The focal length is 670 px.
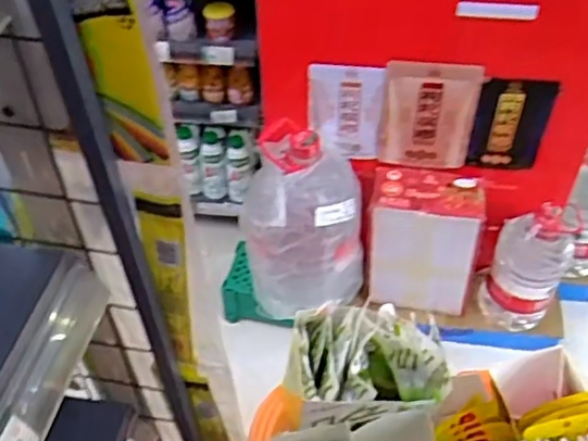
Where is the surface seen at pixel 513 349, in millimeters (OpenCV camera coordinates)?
(534, 314, 1624)

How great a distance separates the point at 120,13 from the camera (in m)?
0.37

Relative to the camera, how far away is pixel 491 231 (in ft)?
5.12

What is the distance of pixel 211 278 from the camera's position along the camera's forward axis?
180.3 centimetres

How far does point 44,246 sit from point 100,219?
6.8cm

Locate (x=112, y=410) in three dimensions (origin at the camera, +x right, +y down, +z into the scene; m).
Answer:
(-0.172, 0.180, 0.638)

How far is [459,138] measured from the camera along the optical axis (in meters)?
1.42

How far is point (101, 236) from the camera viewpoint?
494 mm

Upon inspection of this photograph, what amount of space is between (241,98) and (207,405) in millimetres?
1077

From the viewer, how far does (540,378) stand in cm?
73.1

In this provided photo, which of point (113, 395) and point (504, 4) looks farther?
point (504, 4)

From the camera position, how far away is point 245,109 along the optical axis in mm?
1675

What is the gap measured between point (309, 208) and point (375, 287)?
1.047 feet

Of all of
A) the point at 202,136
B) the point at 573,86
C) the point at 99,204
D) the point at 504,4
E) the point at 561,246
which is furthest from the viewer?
the point at 202,136

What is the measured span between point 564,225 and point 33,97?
1218 mm

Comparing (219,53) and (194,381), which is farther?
(219,53)

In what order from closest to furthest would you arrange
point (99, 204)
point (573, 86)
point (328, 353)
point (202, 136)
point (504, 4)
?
point (99, 204)
point (328, 353)
point (504, 4)
point (573, 86)
point (202, 136)

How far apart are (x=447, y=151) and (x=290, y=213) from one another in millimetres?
388

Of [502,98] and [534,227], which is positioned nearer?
[502,98]

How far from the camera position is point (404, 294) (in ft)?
5.13

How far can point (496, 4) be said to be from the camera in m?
1.16

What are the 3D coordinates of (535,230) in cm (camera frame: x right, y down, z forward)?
(53.6, 2.3, 148.1)

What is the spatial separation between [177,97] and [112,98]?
1.27 meters
